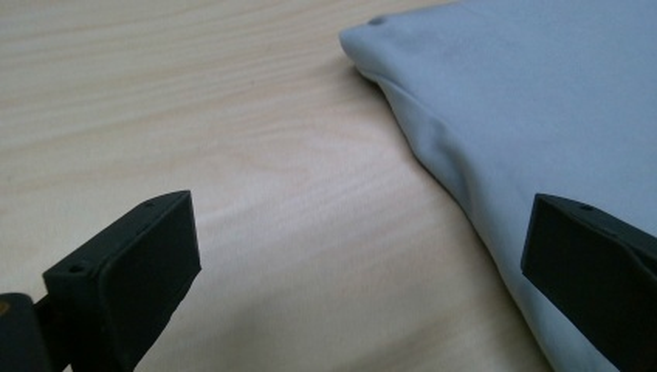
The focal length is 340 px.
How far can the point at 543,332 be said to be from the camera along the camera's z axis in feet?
0.29

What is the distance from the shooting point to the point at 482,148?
144 mm

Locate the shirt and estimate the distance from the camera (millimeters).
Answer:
(543, 99), 165 millimeters

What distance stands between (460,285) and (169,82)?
0.528 ft

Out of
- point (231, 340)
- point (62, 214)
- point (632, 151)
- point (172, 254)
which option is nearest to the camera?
point (172, 254)

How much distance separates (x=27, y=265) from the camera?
0.388 feet

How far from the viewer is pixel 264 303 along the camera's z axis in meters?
0.11

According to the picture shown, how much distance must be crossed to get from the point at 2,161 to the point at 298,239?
0.13 meters

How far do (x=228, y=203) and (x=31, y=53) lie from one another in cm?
14.6

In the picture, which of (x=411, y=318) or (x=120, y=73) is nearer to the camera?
(x=411, y=318)

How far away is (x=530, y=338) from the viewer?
0.11 metres

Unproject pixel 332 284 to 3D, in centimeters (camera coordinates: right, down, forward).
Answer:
(0.1, 3.4, 11.8)

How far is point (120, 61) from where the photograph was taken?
0.17 metres

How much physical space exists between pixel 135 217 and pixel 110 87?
0.12 meters

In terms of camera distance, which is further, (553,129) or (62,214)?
(553,129)

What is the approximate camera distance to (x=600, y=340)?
0.07 metres

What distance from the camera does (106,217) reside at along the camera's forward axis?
128mm

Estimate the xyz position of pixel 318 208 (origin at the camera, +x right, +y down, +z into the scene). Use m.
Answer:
(-0.004, 0.009, 0.133)
